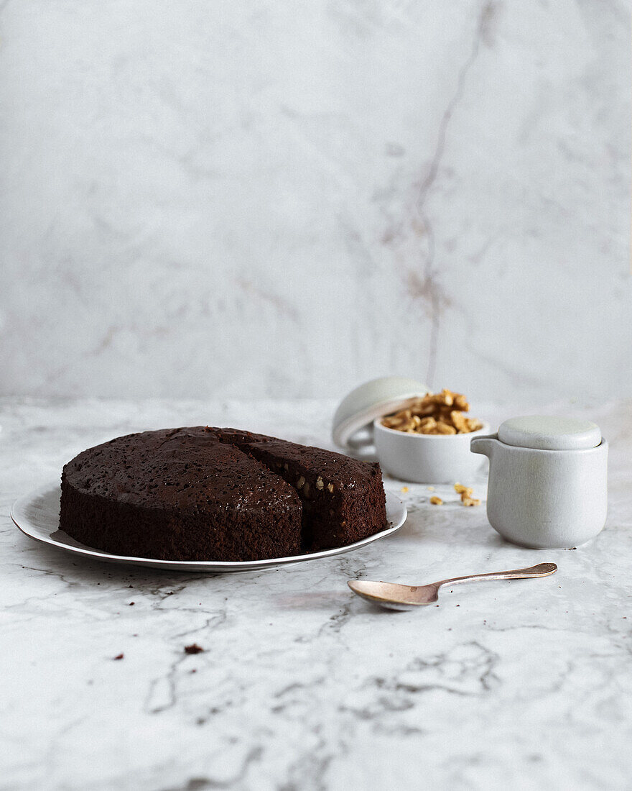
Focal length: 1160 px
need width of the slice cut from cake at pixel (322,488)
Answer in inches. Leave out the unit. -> 2.4
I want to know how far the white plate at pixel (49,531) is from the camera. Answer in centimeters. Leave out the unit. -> 72.6
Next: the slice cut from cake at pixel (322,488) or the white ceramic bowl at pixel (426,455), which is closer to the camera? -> slice cut from cake
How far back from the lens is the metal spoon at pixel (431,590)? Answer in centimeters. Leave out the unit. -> 66.0
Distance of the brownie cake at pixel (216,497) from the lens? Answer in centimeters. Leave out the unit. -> 68.9
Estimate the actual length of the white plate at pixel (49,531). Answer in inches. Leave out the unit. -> 9.5
